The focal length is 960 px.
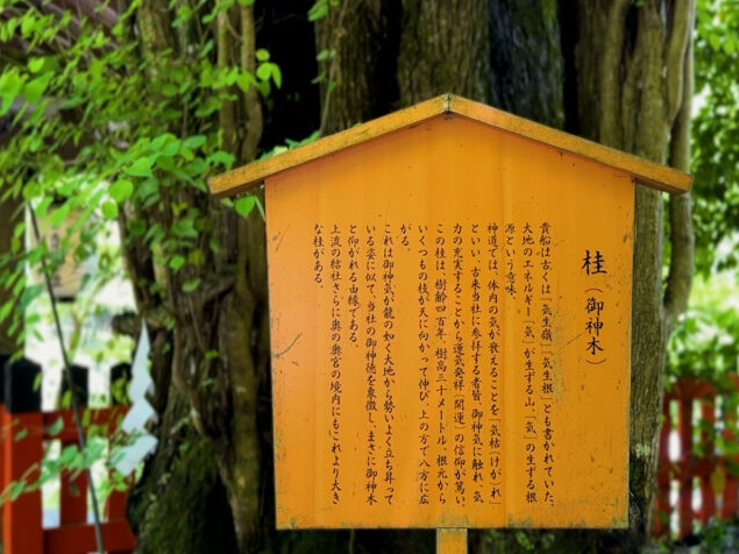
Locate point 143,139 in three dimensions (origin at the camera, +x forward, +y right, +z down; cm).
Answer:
(279, -65, -40)

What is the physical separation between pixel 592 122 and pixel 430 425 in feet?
5.95

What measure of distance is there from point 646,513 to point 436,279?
1.88 metres

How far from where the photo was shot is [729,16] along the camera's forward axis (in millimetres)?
5240

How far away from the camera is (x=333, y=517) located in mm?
2265

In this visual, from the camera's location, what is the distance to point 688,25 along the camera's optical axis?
355cm

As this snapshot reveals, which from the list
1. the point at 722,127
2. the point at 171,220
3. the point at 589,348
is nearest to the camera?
the point at 589,348

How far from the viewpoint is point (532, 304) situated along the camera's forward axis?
220cm

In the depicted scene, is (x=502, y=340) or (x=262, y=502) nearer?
(x=502, y=340)

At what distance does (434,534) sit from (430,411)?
1.49 metres

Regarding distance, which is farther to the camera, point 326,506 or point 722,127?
point 722,127

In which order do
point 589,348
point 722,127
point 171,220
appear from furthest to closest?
point 722,127 → point 171,220 → point 589,348

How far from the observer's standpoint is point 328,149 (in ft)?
7.25

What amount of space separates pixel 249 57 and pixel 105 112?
0.51m

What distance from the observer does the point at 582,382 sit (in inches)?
86.7

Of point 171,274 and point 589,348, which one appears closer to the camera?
point 589,348

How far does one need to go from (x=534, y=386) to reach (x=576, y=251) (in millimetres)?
326

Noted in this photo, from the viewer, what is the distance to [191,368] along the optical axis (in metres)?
3.58

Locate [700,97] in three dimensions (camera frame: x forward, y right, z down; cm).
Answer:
(568, 199, -108)

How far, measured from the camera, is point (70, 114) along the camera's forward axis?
402 cm

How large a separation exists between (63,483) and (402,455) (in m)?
3.56

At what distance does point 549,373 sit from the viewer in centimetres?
220

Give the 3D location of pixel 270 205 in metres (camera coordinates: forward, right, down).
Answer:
(2.28, -0.23, -0.17)
